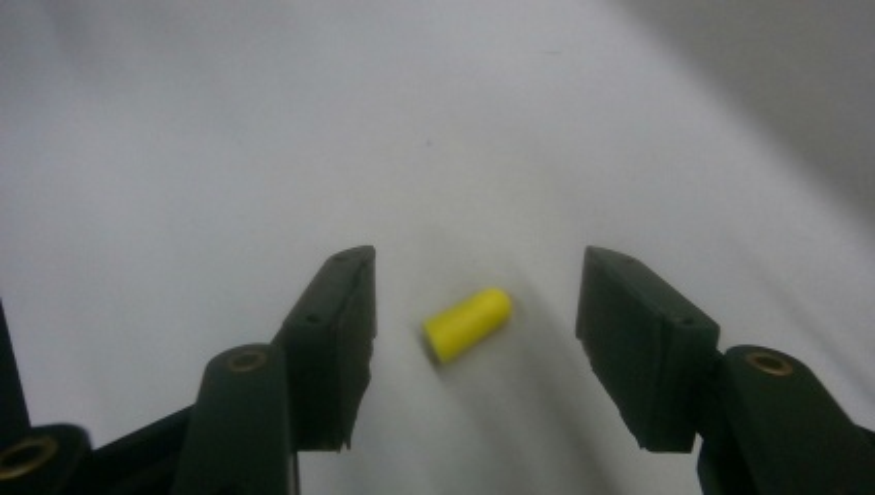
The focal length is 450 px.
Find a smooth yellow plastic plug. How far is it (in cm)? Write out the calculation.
Pixel: (467, 322)
Opposite edges: (456, 304), (478, 341)
Span in the image = √((478 - 456)² + (341 - 304)²) = 43 px
Physical span ≈ 1.1 cm
Depth = focal length × physical span / span in the image = 450 × 1.1 / 43 = 11.5 cm
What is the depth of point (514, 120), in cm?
14.8
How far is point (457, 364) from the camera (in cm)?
12.5
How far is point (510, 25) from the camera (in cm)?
16.1
